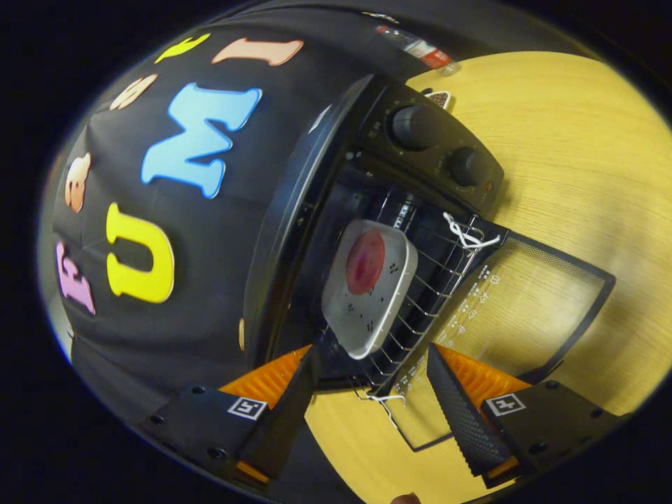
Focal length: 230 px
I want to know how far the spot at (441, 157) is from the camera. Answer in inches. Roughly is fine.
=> Roughly 6 in
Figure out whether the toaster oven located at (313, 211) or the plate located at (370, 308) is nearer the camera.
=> The toaster oven
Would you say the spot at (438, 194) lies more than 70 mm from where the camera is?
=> Yep
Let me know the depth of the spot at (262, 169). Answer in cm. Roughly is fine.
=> Roughly 53 cm
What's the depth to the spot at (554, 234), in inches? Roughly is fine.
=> Roughly 5 in
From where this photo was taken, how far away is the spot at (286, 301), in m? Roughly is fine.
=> Roughly 0.15 m
